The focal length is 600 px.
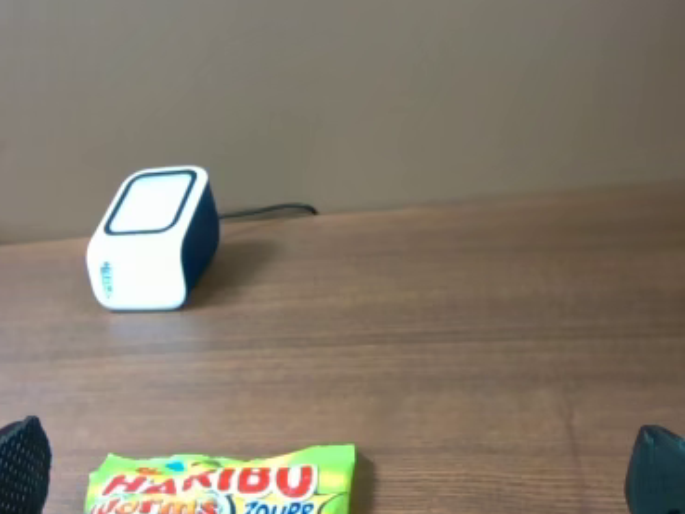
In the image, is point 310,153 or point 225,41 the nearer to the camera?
point 225,41

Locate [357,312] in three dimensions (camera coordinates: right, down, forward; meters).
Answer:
(0.012, 0.043, 0.471)

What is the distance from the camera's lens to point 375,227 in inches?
23.65

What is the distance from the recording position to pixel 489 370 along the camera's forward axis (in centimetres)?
39.0

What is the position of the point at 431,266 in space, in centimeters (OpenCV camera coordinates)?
(7.6, 0.8, 51.8)

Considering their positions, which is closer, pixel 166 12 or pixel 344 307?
pixel 344 307

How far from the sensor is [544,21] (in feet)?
1.727

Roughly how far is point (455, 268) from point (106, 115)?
39.0cm

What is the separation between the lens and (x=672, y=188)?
0.579 metres

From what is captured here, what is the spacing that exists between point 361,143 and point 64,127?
1.037ft

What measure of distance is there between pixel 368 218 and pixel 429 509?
35.7cm

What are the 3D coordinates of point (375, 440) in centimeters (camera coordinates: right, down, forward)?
(1.9, 10.5, 35.1)

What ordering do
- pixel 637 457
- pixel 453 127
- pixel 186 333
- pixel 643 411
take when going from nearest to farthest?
pixel 637 457
pixel 643 411
pixel 186 333
pixel 453 127

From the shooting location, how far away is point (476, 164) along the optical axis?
60.2cm

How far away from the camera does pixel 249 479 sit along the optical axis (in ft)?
0.985

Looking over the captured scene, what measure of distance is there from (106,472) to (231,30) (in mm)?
408

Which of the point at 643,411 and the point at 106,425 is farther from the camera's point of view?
the point at 106,425

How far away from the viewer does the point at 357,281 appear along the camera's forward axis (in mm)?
514

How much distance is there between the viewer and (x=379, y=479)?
1.070 feet

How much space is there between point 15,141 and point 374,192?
0.393 metres

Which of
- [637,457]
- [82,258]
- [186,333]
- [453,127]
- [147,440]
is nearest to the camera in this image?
[637,457]

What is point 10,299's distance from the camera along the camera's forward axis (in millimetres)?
581

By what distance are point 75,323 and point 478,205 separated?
1.296 ft
